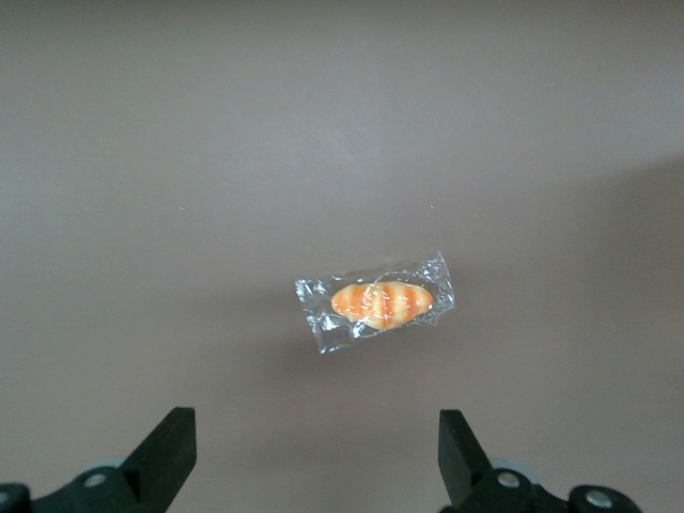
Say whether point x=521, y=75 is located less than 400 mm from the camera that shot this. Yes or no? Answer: No.
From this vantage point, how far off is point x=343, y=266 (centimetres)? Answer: Roughly 56.6 cm.
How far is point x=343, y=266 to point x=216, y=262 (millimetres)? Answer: Roughly 173 mm.
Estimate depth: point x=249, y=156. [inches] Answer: Roughly 21.5 in.
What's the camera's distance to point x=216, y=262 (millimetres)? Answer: Roughly 565 mm.
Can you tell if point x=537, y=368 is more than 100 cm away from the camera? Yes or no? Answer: No.
